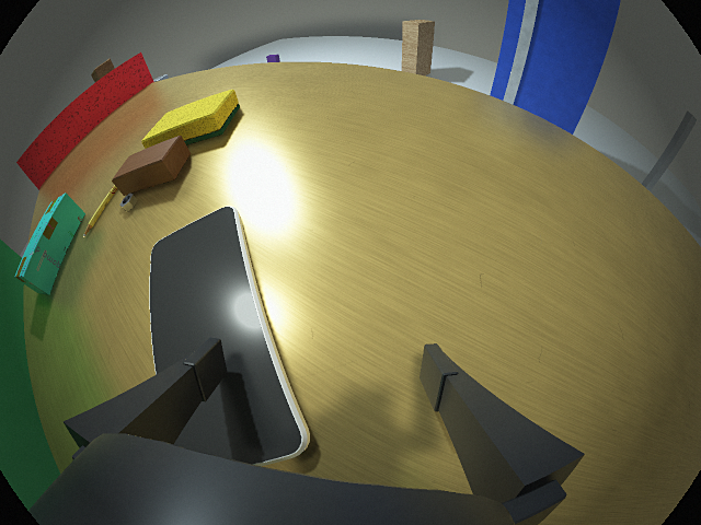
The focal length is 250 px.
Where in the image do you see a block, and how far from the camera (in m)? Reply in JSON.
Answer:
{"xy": [152, 166], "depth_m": 0.165}

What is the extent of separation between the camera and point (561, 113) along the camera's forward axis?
40.56 inches

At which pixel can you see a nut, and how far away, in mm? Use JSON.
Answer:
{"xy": [129, 203], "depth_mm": 169}

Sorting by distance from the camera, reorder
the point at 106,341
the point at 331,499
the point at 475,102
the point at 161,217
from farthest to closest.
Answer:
the point at 475,102
the point at 161,217
the point at 106,341
the point at 331,499

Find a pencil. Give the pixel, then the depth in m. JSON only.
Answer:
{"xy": [101, 209], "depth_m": 0.179}

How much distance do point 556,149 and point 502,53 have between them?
5.255ft

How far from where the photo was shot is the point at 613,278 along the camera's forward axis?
10.9cm

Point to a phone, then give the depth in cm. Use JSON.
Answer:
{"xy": [229, 310], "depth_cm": 11.1}

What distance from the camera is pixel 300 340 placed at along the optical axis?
11.0 cm

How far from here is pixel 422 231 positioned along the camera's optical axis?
0.14 m

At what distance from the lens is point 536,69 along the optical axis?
92.7cm

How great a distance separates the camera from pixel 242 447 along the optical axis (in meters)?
0.08

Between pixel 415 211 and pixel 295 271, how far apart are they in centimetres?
7.7

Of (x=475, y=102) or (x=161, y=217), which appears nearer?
(x=161, y=217)

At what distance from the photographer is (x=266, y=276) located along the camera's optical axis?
0.421 ft

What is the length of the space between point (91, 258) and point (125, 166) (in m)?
0.10

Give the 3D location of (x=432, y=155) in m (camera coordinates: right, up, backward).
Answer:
(0.061, 0.080, -0.171)

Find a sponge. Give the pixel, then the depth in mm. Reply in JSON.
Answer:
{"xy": [195, 120], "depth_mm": 193}

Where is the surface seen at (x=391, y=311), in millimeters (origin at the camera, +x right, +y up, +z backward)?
(19, -23, -115)

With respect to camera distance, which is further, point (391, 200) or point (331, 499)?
point (391, 200)

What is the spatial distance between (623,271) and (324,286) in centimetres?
21.9

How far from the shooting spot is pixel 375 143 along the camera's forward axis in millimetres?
181
